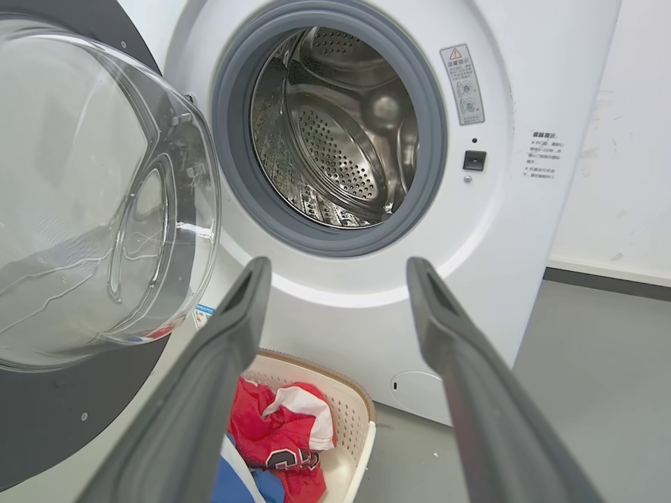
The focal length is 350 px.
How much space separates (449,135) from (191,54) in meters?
0.37

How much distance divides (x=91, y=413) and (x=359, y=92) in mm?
735

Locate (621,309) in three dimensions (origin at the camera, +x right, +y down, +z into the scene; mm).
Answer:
(745, 152, 882)

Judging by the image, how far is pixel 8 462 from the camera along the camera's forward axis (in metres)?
0.26

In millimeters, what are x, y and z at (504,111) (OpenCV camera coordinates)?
(174, -145, 353)

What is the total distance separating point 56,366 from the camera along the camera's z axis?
0.29 metres

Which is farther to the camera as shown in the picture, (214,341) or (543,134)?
(543,134)

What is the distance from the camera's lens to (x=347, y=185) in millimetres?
876

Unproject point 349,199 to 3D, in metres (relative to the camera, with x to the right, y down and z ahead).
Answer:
(0.033, -0.135, 0.882)

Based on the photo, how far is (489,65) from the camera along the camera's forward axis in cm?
33.9

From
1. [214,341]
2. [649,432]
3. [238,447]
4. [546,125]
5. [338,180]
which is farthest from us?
[338,180]

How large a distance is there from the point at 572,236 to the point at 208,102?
37.14 inches

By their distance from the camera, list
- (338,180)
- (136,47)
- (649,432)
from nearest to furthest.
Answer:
(136,47)
(649,432)
(338,180)

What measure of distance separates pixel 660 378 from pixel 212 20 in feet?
3.40

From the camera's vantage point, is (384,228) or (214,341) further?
(384,228)

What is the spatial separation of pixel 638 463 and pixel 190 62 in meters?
0.94

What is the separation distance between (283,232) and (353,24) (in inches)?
12.00

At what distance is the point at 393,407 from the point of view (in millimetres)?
657

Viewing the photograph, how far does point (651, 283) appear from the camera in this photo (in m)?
0.88

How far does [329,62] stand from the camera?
0.76m

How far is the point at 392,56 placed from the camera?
0.37m

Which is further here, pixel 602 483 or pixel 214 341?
pixel 602 483

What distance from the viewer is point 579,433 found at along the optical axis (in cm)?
60.0
